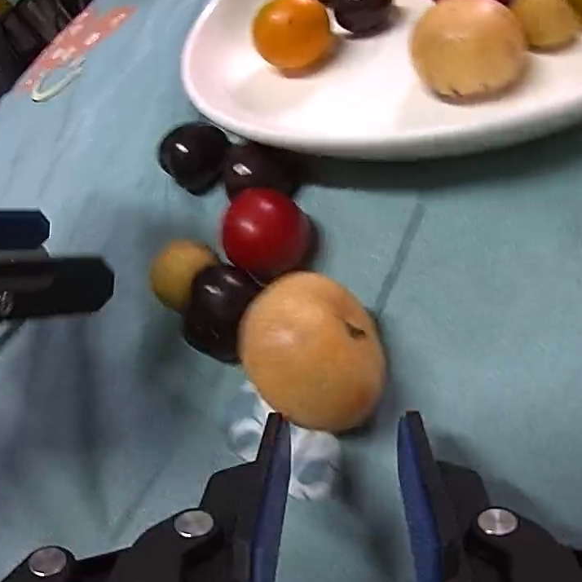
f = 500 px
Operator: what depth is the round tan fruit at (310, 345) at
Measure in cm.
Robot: 11.8
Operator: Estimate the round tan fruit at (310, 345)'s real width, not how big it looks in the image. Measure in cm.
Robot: 3.5
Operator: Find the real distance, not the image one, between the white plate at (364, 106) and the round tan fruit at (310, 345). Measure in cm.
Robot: 12.2
